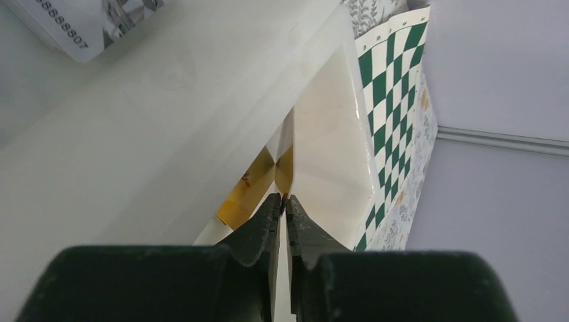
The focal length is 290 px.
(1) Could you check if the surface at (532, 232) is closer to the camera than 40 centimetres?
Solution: No.
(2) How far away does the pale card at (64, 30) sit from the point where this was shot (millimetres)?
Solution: 90 millimetres.
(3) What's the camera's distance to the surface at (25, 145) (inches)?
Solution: 3.9 inches.
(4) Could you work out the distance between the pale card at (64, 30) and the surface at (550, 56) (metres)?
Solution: 0.559 metres.
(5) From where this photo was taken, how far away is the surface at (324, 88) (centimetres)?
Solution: 12.4 centimetres.
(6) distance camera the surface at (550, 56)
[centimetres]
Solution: 40.7 centimetres.
